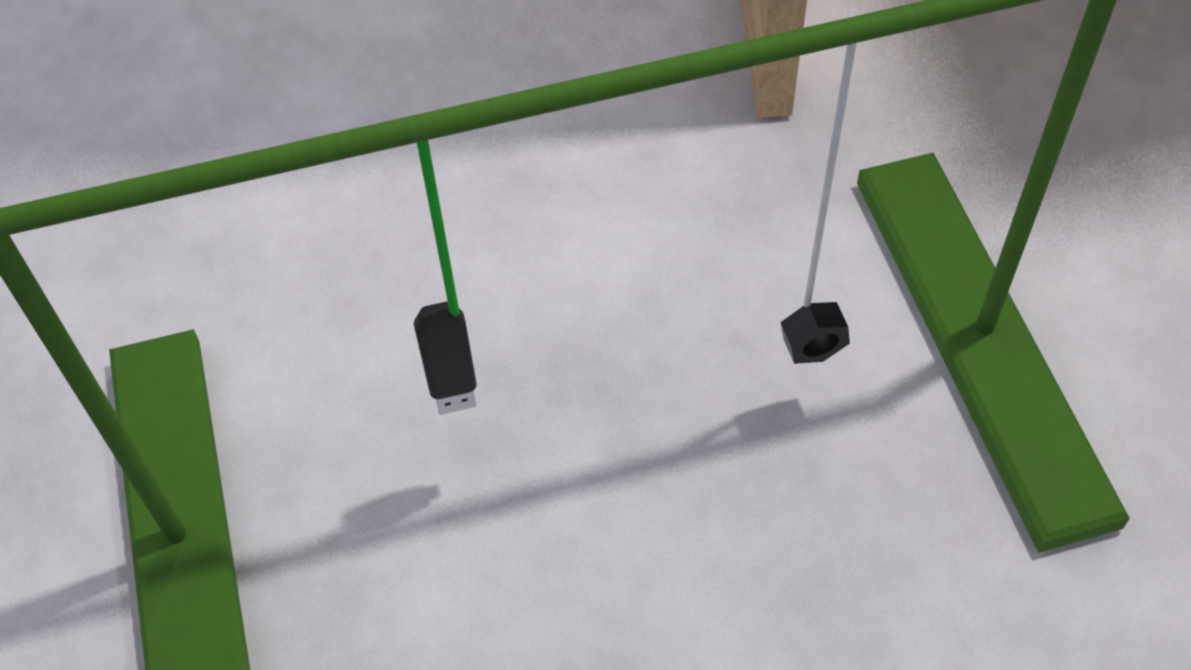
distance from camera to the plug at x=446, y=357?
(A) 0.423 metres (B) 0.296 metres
A
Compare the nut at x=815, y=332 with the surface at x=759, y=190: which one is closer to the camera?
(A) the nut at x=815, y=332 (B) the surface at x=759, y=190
A
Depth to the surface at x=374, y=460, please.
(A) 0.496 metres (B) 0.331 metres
A
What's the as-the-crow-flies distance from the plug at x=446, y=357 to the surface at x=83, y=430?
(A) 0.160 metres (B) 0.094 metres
A
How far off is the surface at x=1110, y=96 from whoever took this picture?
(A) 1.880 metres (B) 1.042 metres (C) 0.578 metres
C
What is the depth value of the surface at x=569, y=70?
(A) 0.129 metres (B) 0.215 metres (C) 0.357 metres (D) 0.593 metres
D
